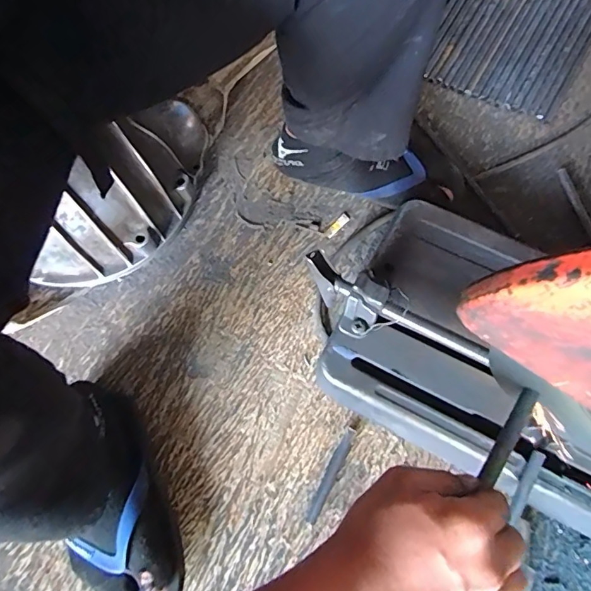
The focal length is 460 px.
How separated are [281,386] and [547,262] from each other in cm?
41.0

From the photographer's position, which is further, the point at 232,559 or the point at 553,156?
the point at 553,156

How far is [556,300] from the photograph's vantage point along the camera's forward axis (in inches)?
7.46

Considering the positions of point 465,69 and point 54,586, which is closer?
point 54,586

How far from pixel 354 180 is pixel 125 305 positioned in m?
0.342

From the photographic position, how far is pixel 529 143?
667 mm

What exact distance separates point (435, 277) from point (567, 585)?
354 millimetres

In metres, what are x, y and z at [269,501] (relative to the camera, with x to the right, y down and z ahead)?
(-0.029, 0.235, 0.523)

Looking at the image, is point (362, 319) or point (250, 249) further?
point (250, 249)

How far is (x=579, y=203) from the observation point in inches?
24.52

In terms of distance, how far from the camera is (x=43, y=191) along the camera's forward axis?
0.348 meters

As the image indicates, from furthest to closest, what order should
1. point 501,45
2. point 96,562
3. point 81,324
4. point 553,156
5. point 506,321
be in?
1. point 501,45
2. point 553,156
3. point 81,324
4. point 96,562
5. point 506,321

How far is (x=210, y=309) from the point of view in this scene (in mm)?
601

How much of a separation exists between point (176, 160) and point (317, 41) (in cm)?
30.8

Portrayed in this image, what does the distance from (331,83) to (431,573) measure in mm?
362

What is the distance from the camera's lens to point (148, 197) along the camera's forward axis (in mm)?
575

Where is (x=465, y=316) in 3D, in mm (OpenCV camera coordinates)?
(89, 11, 240)

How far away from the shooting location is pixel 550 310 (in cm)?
19.5

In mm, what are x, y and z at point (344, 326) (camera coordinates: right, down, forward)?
(54, 35, 506)

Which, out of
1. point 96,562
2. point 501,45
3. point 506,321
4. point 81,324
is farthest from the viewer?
point 501,45

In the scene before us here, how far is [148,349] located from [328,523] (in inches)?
11.83

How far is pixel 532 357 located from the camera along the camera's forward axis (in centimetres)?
23.1

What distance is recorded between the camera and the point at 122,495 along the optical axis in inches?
18.82
